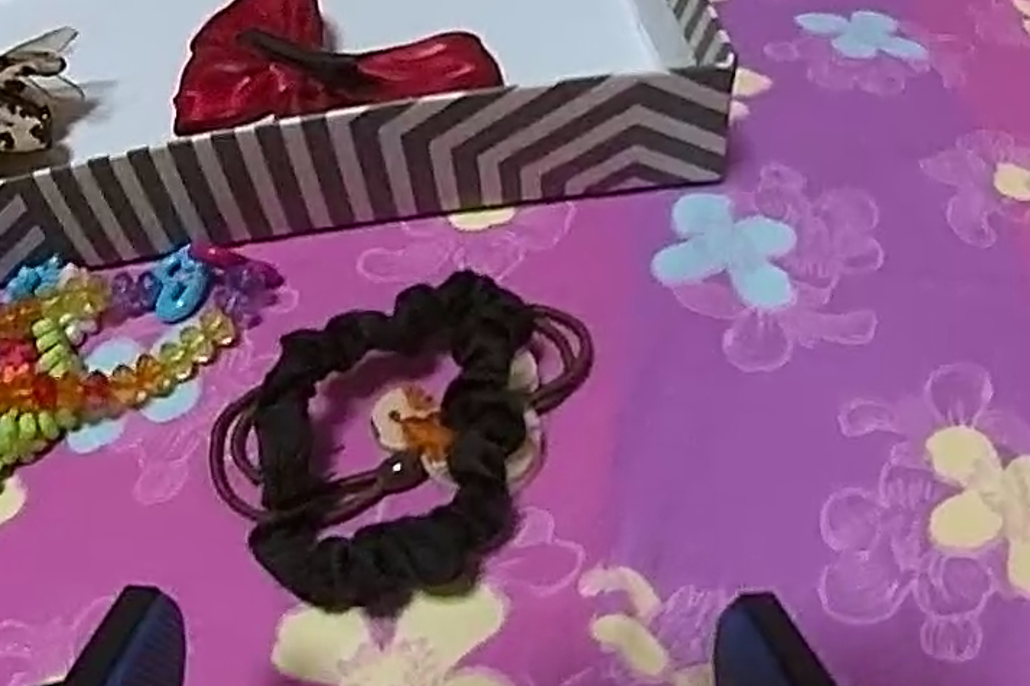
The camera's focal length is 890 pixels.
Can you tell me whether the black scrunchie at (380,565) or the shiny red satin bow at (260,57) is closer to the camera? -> black scrunchie
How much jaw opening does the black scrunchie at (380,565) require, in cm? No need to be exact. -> 5
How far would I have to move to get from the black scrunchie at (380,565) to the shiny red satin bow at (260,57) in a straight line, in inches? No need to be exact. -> 7
